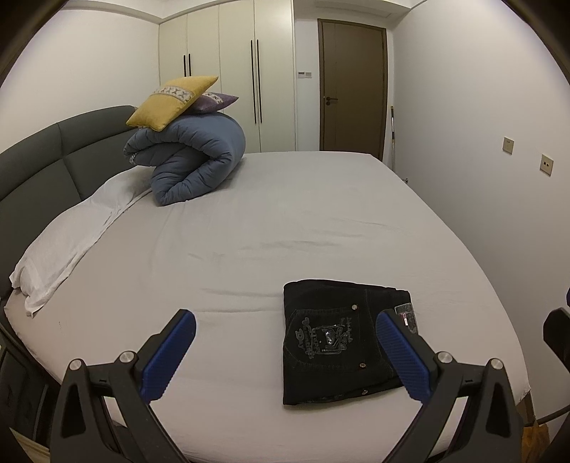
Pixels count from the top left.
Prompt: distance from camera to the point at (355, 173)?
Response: 1087 mm

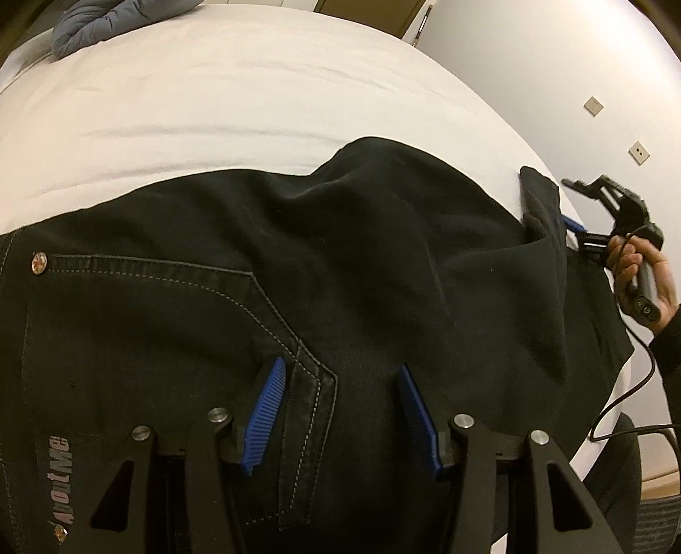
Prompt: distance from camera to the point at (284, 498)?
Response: 83 mm

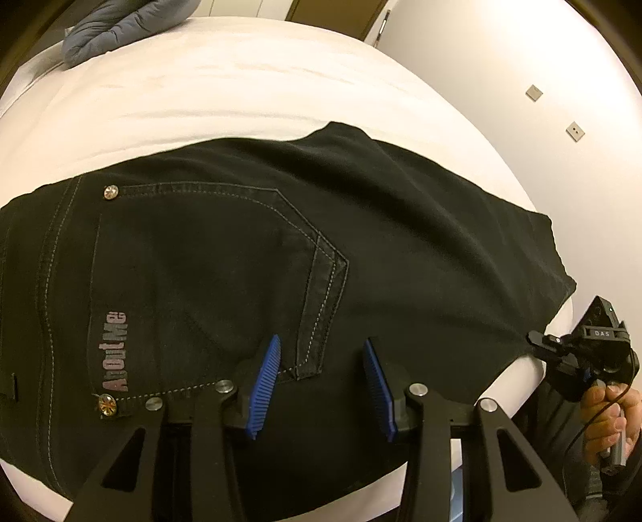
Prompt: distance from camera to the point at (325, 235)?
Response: 147 mm

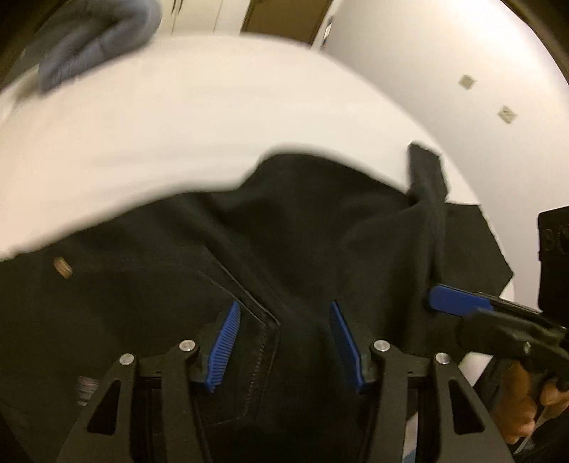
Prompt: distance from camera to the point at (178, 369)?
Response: 62 mm

